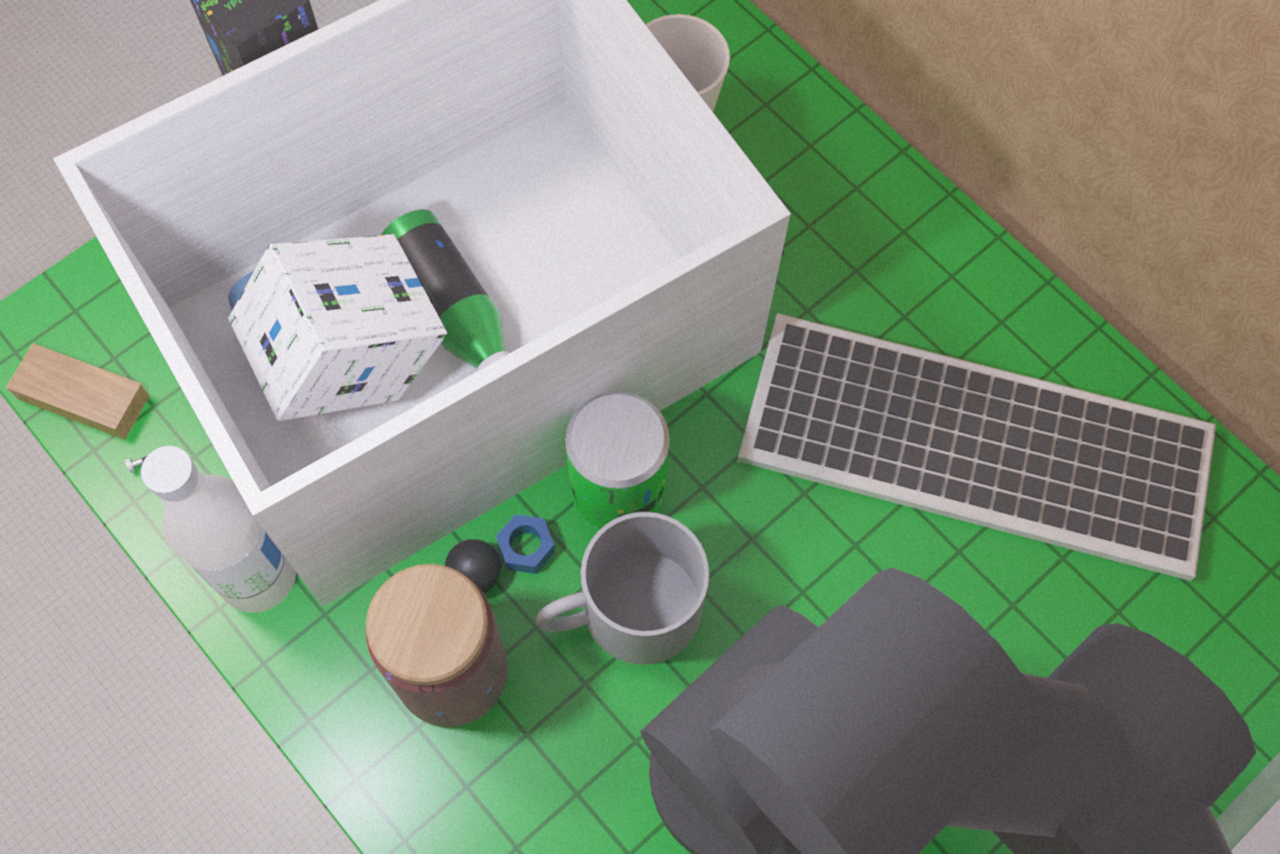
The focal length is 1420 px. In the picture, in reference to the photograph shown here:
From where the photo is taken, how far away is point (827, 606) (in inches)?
42.38

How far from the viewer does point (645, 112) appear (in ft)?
3.51

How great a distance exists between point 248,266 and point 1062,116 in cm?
66.4

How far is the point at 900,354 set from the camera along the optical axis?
1141mm

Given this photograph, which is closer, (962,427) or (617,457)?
(617,457)

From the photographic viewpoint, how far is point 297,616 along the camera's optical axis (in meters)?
1.07

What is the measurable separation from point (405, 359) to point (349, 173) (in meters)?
0.21

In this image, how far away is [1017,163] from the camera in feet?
3.85

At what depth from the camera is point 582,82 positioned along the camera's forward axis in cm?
116.8

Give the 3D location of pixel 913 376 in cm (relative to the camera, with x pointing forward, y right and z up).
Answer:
(113.4, 21.9, 4.0)

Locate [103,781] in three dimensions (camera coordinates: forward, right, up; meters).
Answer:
(1.736, -0.657, -0.434)

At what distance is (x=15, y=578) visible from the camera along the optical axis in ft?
6.01

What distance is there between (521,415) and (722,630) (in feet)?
0.77

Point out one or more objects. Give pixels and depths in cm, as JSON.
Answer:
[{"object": "bottle", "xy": [451, 289], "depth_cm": 111.1}, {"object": "ball", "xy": [476, 562], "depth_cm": 104.2}]

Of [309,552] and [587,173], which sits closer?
[309,552]

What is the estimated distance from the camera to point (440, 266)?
44.04 inches

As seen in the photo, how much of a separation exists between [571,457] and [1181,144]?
487 millimetres

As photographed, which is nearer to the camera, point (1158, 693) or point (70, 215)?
point (1158, 693)
